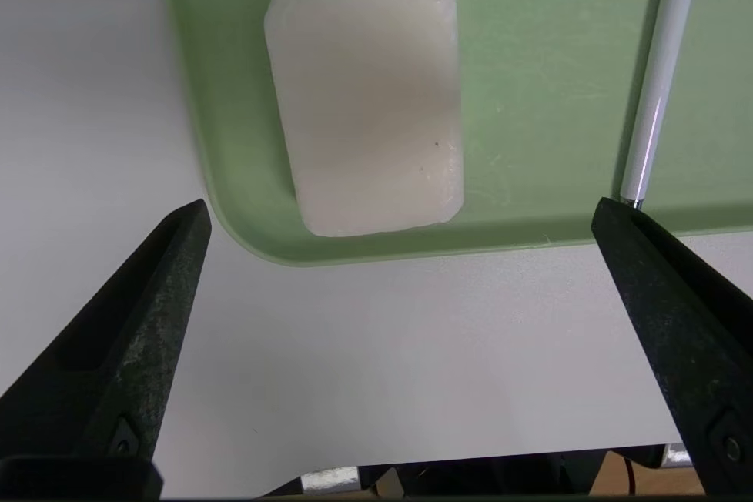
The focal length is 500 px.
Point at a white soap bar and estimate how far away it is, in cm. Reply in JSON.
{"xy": [360, 29], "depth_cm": 15.0}
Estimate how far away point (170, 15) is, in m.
0.17
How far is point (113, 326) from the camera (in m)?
0.08
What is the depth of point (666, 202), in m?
0.21
